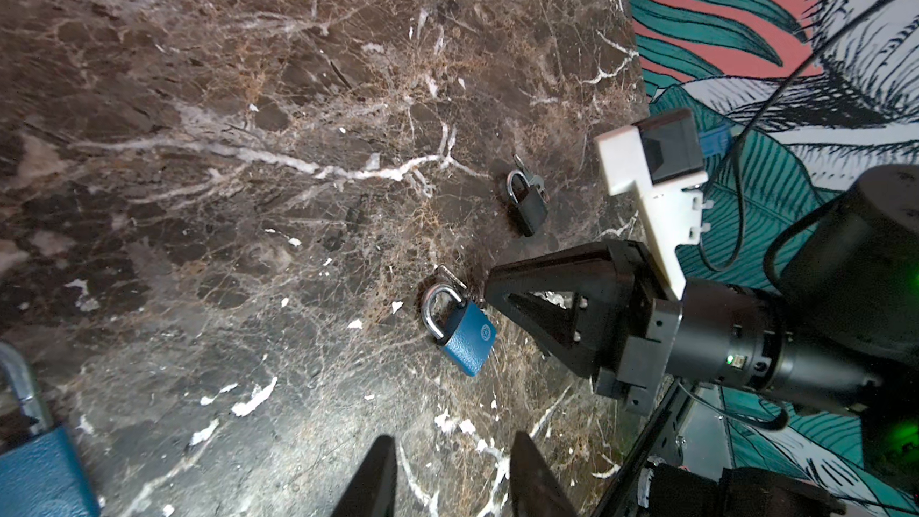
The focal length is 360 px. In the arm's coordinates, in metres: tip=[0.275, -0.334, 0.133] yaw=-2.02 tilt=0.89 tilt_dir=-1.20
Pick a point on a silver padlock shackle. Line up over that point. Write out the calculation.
Silver padlock shackle: pixel (23, 381)
Spot straight below the gripper: (291, 380)
Offset right in the image ≈ -0.090 m
Offset up in the image ≈ 0.012 m
Image right, in the arm's axes = (cos(yaw), sin(yaw)) = (cos(-2.02), sin(-2.02)) = (-0.434, -0.901)
Image up, in the arm's axes = (-sin(yaw), cos(yaw)) = (0.901, -0.434)
Move = offset right × image right + offset up × image up = -0.090 × (-0.434, -0.901) + 0.012 × (0.901, -0.434) = (0.050, 0.076) m
New position = tip + move = (0.275, -0.334) + (0.050, 0.076) = (0.325, -0.258) m
Distance to move = √(0.050² + 0.076²) = 0.091 m
Lined up already (within 0.02 m)? 0.091 ≥ 0.02, so no
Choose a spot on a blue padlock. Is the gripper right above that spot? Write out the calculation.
Blue padlock: pixel (467, 335)
Spot straight below the gripper: (291, 380)
Offset right in the image ≈ 0.106 m
Offset up in the image ≈ 0.015 m
Image right, in the arm's axes = (cos(yaw), sin(yaw)) = (cos(-2.02), sin(-2.02)) = (-0.434, -0.901)
Image up, in the arm's axes = (-sin(yaw), cos(yaw)) = (0.901, -0.434)
Move = offset right × image right + offset up × image up = 0.106 × (-0.434, -0.901) + 0.015 × (0.901, -0.434) = (-0.032, -0.102) m
New position = tip + move = (0.275, -0.334) + (-0.032, -0.102) = (0.243, -0.436) m
Distance to move = √((-0.032)² + (-0.102)²) = 0.107 m
Lined up (within 0.02 m)? 0.107 ≥ 0.02, so no
